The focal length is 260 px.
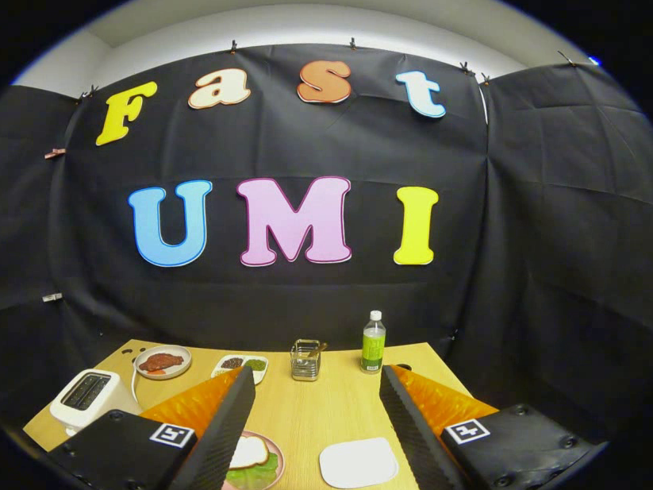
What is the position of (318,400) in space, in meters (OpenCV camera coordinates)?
(-0.017, 0.439, 0.536)

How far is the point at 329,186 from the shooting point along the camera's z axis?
0.835 meters

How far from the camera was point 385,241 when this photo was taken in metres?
0.876

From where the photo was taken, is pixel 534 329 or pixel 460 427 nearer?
pixel 460 427

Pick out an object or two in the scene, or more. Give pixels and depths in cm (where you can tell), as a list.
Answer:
- green-labelled bottle (372, 343): 63.2 cm
- white toaster (86, 396)
- flat white tray (358, 461): 31.1 cm
- wire basket (307, 360)
- wooden table (313, 416): 47.2 cm
- pink plate (273, 484)

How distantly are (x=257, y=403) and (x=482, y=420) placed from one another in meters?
0.632

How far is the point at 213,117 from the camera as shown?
2.548 feet

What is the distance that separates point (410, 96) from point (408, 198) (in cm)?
51.1

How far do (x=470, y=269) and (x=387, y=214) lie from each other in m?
0.436

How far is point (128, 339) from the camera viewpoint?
805mm

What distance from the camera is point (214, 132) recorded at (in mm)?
783

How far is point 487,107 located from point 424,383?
4.302 feet

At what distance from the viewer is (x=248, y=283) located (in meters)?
0.836

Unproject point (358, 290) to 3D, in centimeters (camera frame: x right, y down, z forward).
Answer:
(11.0, 17.7, 87.9)

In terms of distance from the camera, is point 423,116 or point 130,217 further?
point 423,116

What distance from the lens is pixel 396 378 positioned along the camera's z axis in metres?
0.117

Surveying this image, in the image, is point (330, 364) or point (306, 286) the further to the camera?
point (306, 286)

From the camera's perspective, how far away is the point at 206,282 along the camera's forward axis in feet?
2.693
